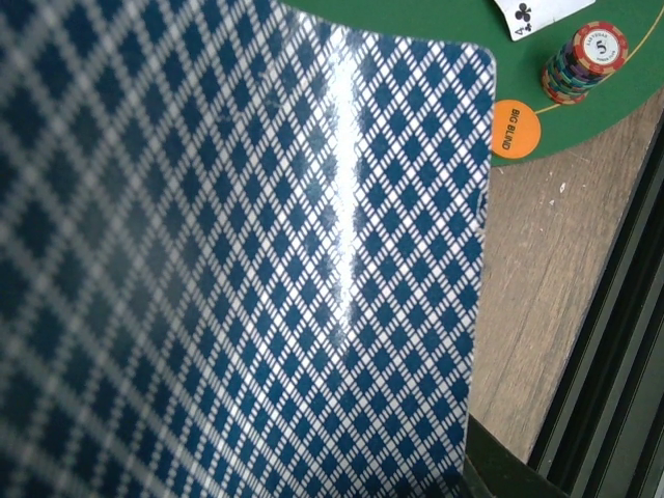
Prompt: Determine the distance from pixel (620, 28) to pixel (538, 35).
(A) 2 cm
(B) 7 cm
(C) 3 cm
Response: B

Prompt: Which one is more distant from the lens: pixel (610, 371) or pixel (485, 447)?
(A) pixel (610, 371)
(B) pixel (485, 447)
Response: A

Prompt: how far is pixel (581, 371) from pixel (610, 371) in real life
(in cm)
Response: 2 cm

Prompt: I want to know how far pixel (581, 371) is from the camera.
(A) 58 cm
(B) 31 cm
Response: B

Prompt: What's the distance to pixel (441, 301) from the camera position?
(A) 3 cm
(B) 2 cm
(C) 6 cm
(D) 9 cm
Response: C

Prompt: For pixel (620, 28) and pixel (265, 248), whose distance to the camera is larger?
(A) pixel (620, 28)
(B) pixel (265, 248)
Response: A

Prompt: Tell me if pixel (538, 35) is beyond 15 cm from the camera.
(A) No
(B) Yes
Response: B

